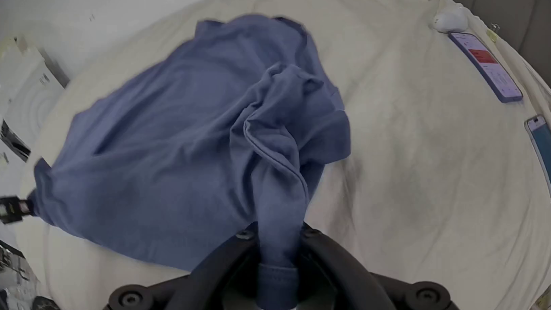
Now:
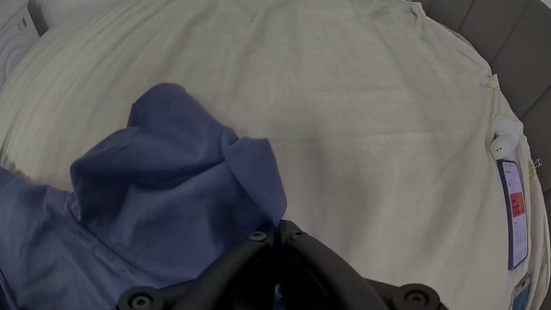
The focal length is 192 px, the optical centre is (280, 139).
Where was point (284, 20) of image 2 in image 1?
[268, 5]
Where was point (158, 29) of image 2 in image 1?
[189, 32]
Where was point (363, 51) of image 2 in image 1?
[320, 4]
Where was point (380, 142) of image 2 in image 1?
[331, 33]
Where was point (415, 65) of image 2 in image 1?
[359, 0]
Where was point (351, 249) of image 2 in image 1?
[323, 69]
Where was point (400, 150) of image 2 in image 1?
[345, 33]
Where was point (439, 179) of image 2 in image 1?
[377, 39]
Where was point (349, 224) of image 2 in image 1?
[319, 61]
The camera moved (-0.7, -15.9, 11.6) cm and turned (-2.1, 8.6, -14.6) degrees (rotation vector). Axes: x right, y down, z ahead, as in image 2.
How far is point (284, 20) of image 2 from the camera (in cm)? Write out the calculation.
Match in image 1: (268, 5)
Lens distortion: too large to triangulate
Depth by eye: about 26.0 cm
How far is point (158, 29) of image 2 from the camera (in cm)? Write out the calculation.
Match in image 1: (189, 32)
Lens distortion: too large to triangulate
Depth by eye: about 24.0 cm
